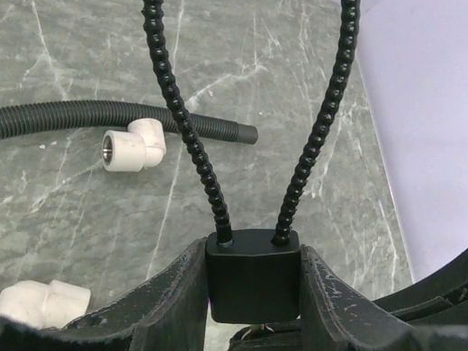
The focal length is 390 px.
Prompt: If you push the white fitting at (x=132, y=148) toward the centre of the photo, on which side of it are you, left or right?
[A] right [B] left
Response: [B] left

Prompt: If the image were mirrored left to right before planning, on which side, right or left, would the white fitting appear?
[A] right [B] left
Response: [A] right

